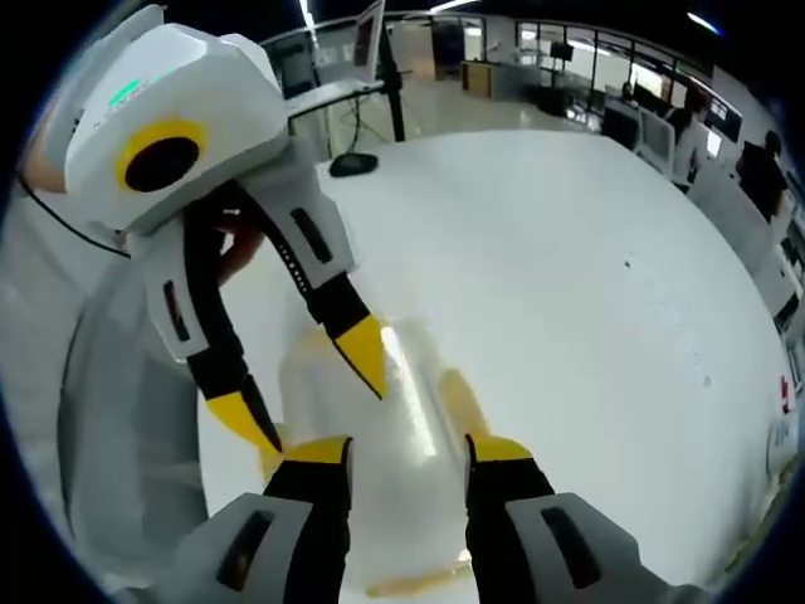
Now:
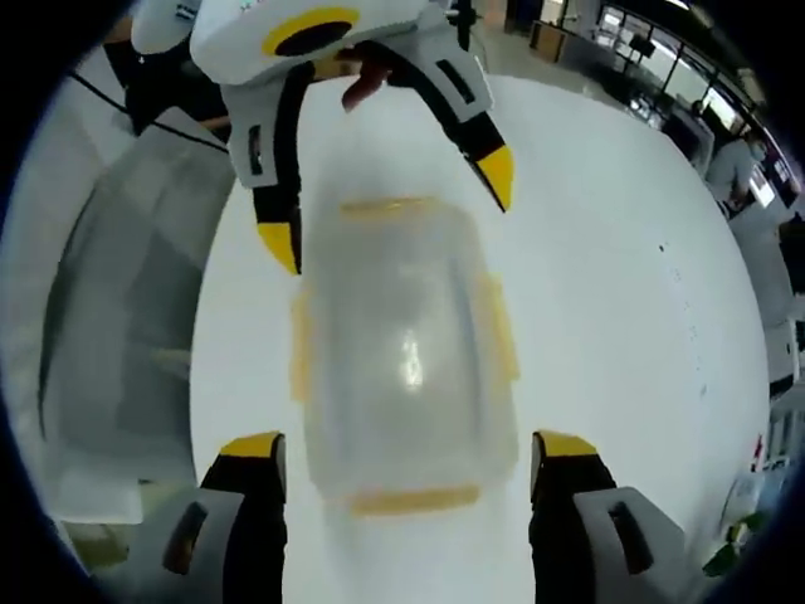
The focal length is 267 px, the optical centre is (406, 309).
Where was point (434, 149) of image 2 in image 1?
[379, 244]
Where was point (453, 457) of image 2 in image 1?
[455, 533]
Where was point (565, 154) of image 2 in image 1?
[506, 205]
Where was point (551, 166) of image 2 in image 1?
[495, 225]
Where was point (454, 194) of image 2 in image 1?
[405, 290]
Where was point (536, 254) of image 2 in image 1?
[495, 328]
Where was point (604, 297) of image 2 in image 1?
[573, 345]
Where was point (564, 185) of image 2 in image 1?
[511, 242]
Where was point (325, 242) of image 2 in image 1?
[297, 365]
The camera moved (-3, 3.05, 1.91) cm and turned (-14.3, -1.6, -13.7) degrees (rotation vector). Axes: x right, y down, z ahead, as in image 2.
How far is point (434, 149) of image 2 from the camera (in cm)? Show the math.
In image 1: (379, 244)
Lens distortion: too large to triangulate
Estimated depth ≈ 28.8 cm
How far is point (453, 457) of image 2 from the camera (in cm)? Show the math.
In image 1: (455, 533)
Lens distortion: too large to triangulate
Estimated depth ≈ 17.6 cm
